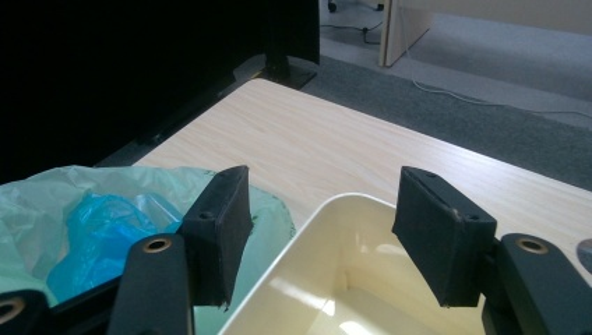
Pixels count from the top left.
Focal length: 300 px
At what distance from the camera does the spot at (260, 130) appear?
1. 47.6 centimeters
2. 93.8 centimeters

1

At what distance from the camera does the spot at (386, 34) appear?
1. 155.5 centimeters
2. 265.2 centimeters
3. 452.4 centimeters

1

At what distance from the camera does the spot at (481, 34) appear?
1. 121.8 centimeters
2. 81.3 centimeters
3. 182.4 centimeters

3

